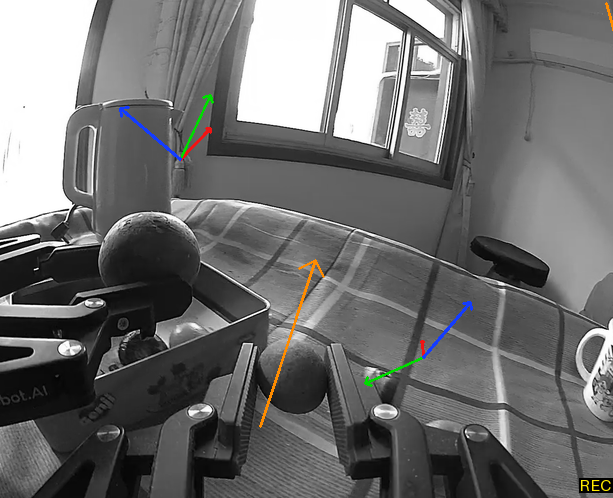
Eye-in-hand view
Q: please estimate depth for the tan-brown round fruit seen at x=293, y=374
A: 3.8 in
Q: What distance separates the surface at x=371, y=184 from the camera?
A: 66.7 in
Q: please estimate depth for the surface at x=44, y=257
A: 4.6 in
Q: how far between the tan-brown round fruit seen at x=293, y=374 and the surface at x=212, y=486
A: 4.0 in
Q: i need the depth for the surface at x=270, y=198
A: 54.1 in
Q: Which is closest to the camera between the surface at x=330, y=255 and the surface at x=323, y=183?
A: the surface at x=330, y=255
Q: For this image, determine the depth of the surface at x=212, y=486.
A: 4.9 in
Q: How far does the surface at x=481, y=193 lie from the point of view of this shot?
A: 87.6 in
